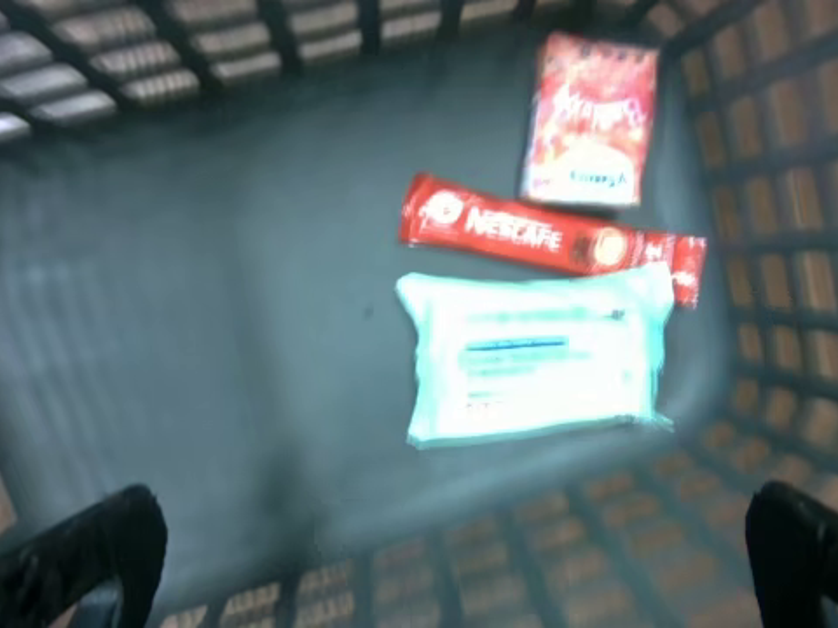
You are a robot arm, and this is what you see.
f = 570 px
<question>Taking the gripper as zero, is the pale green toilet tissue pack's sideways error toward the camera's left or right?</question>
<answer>right</answer>
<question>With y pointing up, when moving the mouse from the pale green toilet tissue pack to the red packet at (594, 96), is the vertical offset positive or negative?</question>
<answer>positive</answer>
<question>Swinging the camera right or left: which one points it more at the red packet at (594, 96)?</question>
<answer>right</answer>
